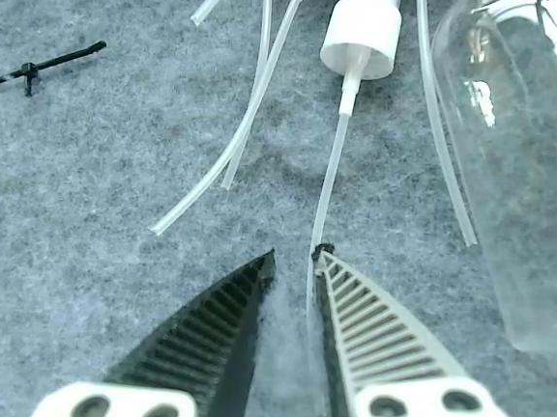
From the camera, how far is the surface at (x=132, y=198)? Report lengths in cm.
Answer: 16.1 centimeters
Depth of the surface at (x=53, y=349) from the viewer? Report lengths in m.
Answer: 0.160 meters
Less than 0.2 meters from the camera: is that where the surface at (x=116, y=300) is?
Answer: yes
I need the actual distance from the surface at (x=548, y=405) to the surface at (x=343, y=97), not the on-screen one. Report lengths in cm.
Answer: 10.8 centimeters
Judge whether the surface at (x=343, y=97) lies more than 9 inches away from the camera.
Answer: no
